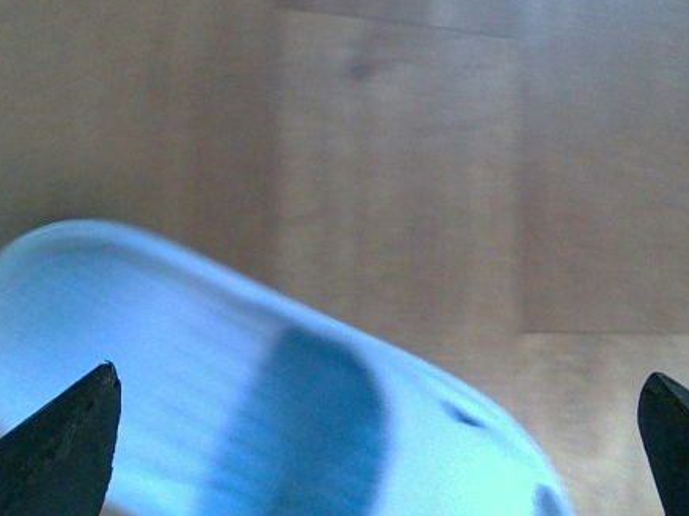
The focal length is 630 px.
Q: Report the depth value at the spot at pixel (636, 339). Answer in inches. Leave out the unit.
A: 11.8
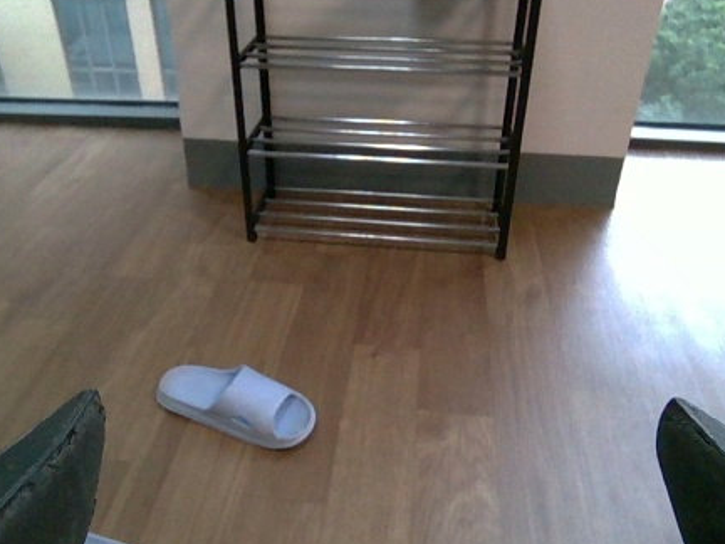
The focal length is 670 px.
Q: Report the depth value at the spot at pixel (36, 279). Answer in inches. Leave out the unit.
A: 42.6
